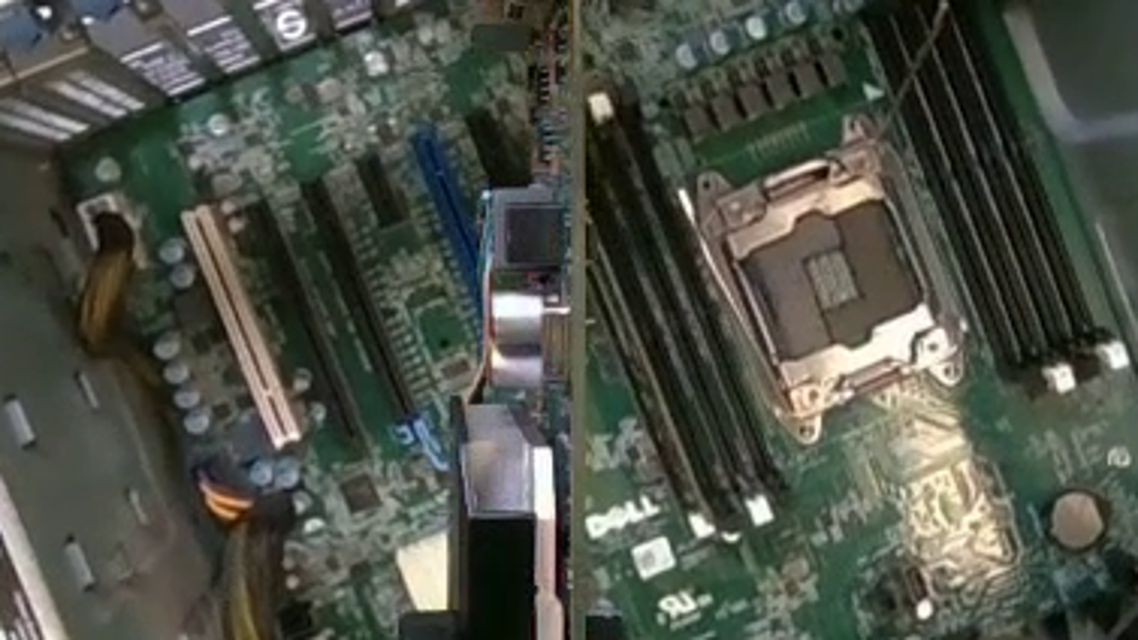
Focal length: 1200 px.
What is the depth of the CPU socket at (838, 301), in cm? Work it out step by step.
Real span ≈ 8.4 cm
Opposite edges: (785, 171), (875, 392)
Apparent span = sqrt((875 - 785)^2 + (392 - 171)^2) = 239 px
Distance from the camera = focal length * real span / apparent span = 1200 * 8.4 / 239 = 42.2 cm
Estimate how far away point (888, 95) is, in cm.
41.7
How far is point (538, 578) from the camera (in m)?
0.147
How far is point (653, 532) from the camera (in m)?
0.421
